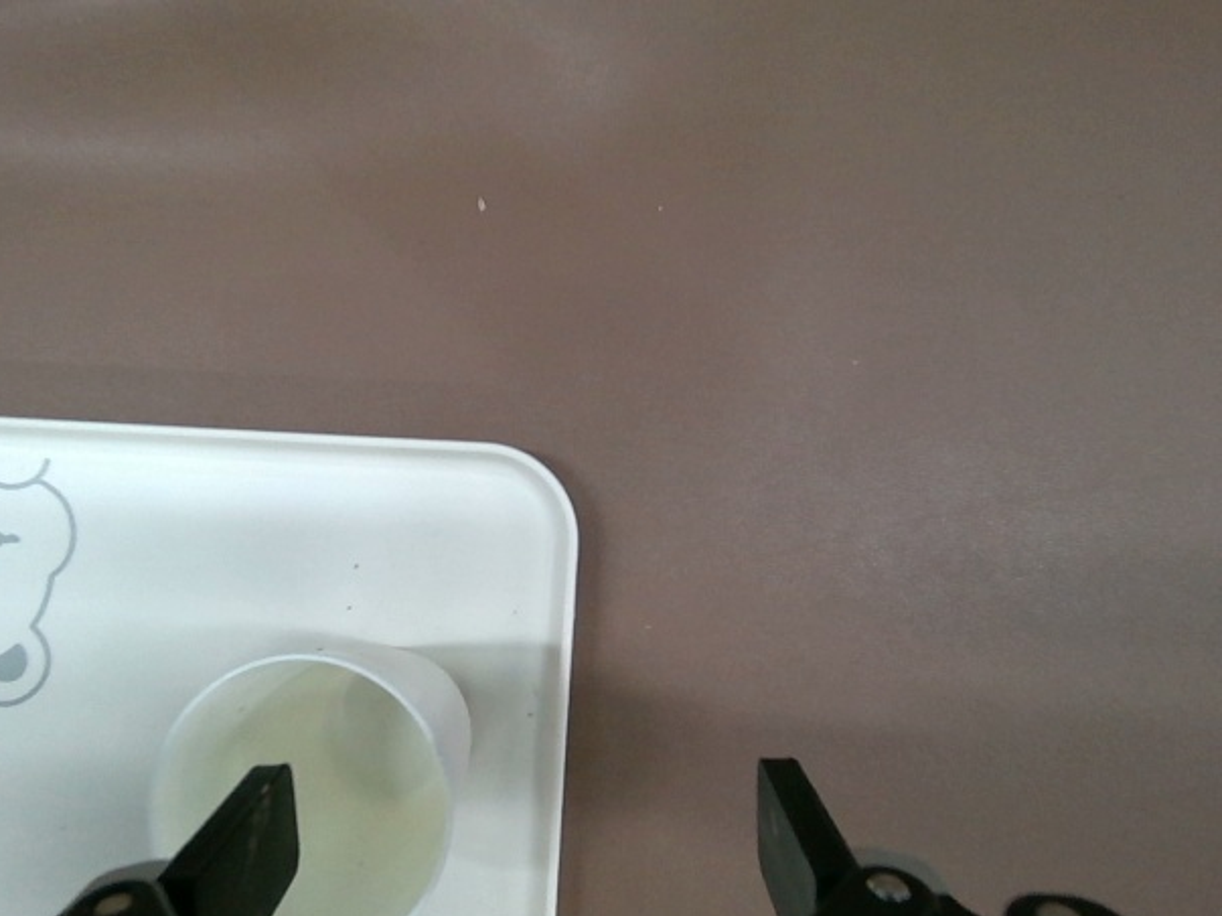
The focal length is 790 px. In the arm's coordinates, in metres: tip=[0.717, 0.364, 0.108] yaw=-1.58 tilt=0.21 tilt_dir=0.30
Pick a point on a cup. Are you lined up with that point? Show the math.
Cup: pixel (367, 720)
Spot straight below the gripper: (563, 689)
Gap right in the picture ~ -0.069 m
Gap up in the picture ~ -0.012 m
Picture right, in the arm's axes = (cos(yaw), sin(yaw)) = (cos(-1.58), sin(-1.58)) = (-0.009, -1.000)
Picture up, in the arm's axes = (-sin(yaw), cos(yaw)) = (1.000, -0.009)
Move = gap right * picture right + gap up * picture up = -0.069 * (-0.009, -1.000) + (-0.012) * (1.000, -0.009) = (-0.011, 0.069) m
Target = tip + move = (0.717, 0.364) + (-0.011, 0.069) = (0.706, 0.433) m
Length of the move = sqrt((-0.011)**2 + 0.069**2) = 0.070 m
Lined up (within 0.02 m)? 0.070 >= 0.02, so no
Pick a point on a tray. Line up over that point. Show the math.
Tray: pixel (112, 566)
Spot straight below the gripper: (563, 689)
Gap right in the picture ~ -0.162 m
Gap up in the picture ~ 0.044 m
Picture right, in the arm's axes = (cos(yaw), sin(yaw)) = (cos(-1.58), sin(-1.58)) = (-0.009, -1.000)
Picture up, in the arm's axes = (-sin(yaw), cos(yaw)) = (1.000, -0.009)
Move = gap right * picture right + gap up * picture up = -0.162 * (-0.009, -1.000) + 0.044 * (1.000, -0.009) = (0.045, 0.162) m
Target = tip + move = (0.717, 0.364) + (0.045, 0.162) = (0.762, 0.526) m
Length of the move = sqrt(0.045**2 + 0.162**2) = 0.168 m
Already lined up (within 0.02 m)? 0.168 >= 0.02, so no
